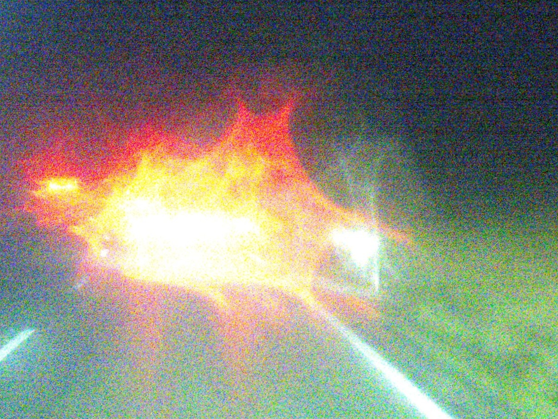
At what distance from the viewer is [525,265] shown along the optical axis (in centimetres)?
2140

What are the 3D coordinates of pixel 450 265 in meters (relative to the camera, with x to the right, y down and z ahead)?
(2.68, 0.87, 25.42)

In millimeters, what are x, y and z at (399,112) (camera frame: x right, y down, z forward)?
(3803, -3048, 51240)

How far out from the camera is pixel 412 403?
12.8 meters

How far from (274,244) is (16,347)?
11.1 metres

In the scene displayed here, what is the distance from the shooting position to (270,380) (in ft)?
45.0

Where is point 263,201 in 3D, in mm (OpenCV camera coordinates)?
(-248, -133, 26792)

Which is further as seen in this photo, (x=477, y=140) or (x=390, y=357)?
(x=477, y=140)

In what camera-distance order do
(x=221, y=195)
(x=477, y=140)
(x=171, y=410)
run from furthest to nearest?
(x=477, y=140) > (x=221, y=195) > (x=171, y=410)

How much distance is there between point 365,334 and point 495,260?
5.50 meters

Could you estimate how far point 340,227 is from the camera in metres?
25.5

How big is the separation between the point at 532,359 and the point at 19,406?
4599 millimetres

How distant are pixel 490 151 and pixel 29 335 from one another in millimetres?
20286

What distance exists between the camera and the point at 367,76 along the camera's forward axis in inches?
2148

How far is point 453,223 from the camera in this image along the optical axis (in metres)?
31.3

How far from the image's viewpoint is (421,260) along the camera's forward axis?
27.8 metres

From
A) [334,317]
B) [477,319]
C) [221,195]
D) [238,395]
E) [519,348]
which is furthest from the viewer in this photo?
[221,195]

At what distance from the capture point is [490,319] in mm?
17930

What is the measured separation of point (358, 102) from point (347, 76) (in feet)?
4.59

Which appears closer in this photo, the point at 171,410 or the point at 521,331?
the point at 171,410

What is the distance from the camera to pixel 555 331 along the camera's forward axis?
1571 centimetres

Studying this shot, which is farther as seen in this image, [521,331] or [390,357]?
[521,331]

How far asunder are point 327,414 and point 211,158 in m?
15.5
